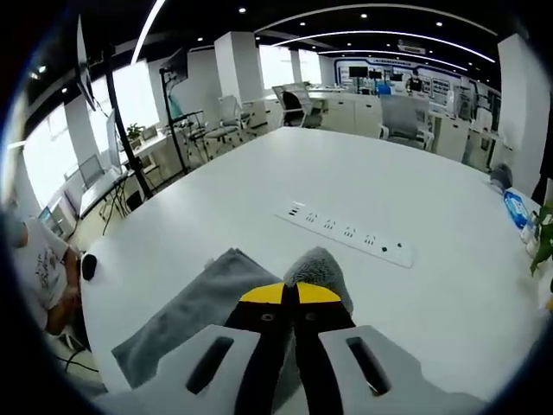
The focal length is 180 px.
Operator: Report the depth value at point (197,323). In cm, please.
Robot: 20.4
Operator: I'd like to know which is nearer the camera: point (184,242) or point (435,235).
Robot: point (435,235)
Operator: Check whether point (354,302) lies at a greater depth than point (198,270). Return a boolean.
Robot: False
